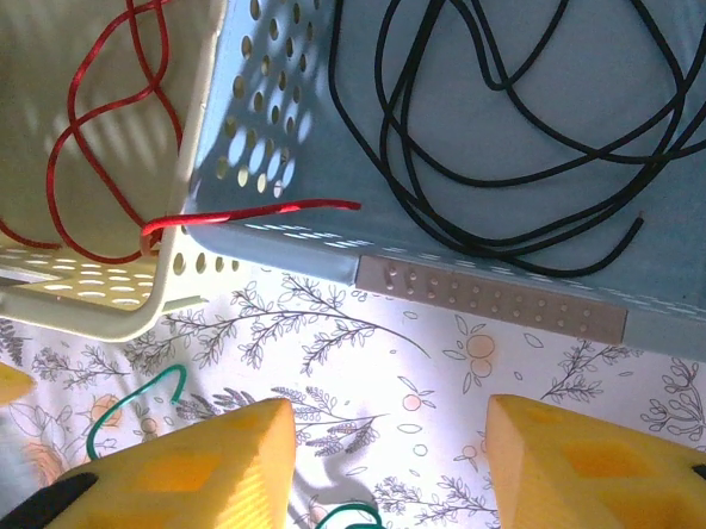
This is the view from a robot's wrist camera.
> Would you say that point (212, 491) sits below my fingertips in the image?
Yes.
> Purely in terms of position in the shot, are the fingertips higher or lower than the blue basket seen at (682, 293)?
The fingertips are lower in the shot.
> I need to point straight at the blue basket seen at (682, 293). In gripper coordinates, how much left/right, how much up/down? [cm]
The alignment correction needed for the blue basket seen at (682, 293) in the tool frame is 13.0cm right and 3.4cm down.
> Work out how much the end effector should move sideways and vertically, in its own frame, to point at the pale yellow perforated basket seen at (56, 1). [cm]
To line the gripper up with the pale yellow perforated basket seen at (56, 1) in its own frame, it should move 18.3cm left and 8.5cm up.
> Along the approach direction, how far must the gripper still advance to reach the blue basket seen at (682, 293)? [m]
Along the gripper's pointing direction, the blue basket seen at (682, 293) lies ahead of the fingertips by 0.103m.
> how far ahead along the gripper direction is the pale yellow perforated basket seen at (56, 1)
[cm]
The axial distance from the jaws to the pale yellow perforated basket seen at (56, 1) is 22.3cm.
